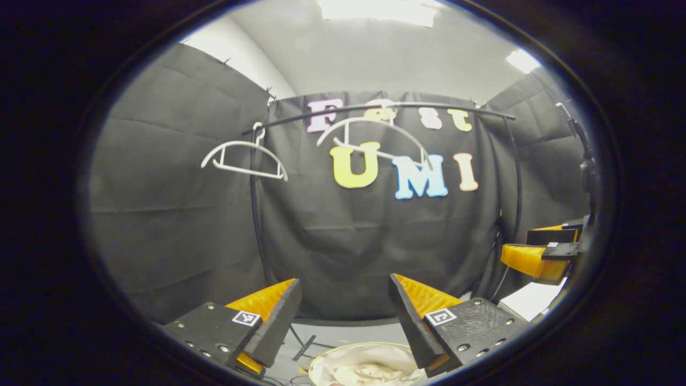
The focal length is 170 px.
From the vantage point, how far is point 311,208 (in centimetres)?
101.2

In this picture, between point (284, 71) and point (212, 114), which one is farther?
point (284, 71)

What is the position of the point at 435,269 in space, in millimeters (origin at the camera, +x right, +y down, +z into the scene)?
(613, 561, 903)

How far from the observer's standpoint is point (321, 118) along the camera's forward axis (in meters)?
1.142

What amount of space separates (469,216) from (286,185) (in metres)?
1.229

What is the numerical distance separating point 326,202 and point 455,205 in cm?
82.3

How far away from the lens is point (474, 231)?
87.6cm

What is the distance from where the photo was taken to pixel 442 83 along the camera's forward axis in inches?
72.68

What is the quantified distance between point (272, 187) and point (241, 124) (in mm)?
563

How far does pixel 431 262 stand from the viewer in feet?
2.981

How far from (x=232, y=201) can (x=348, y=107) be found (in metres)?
0.847

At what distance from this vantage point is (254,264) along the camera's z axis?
0.889m

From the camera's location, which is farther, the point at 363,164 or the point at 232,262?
the point at 363,164

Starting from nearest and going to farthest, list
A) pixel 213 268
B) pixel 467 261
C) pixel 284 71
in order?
1. pixel 213 268
2. pixel 467 261
3. pixel 284 71

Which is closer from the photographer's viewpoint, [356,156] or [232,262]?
[232,262]

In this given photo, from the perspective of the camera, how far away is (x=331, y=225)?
98.3cm

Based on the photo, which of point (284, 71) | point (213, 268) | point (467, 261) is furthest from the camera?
point (284, 71)

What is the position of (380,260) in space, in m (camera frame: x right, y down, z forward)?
(0.229, 0.453, 0.935)

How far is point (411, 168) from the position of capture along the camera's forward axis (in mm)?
1004

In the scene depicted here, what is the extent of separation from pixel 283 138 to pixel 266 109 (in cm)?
49.7

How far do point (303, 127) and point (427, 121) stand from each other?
0.889 m

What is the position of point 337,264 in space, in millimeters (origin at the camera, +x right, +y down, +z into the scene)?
(-27, 478, 952)

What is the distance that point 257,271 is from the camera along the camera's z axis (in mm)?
892
